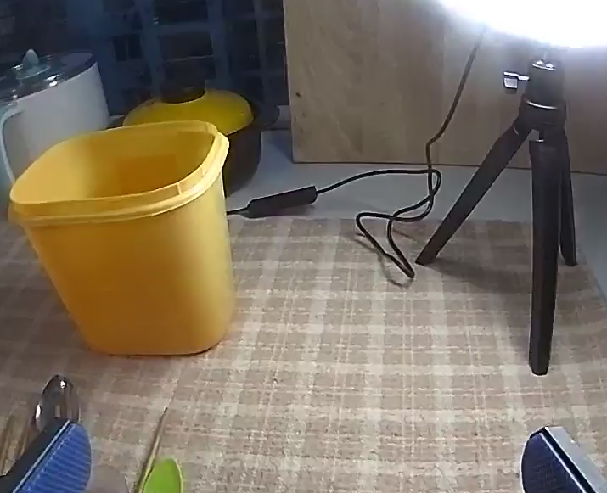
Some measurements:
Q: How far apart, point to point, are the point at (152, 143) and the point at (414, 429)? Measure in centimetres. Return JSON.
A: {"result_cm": 27.6}
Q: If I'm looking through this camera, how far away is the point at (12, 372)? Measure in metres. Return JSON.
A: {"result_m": 0.367}
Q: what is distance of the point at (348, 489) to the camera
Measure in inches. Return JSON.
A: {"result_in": 11.0}
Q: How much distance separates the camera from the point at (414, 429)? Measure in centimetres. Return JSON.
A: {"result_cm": 31.0}
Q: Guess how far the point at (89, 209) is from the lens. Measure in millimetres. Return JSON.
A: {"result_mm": 286}
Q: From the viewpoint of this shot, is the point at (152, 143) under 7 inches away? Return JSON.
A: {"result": false}
